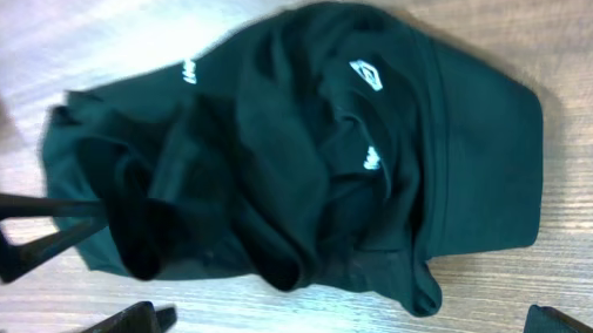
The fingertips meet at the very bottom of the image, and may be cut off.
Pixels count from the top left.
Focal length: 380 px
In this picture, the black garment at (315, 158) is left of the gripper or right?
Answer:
left
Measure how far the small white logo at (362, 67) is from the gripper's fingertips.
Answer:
149 mm
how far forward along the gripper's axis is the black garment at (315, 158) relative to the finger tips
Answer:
138 mm
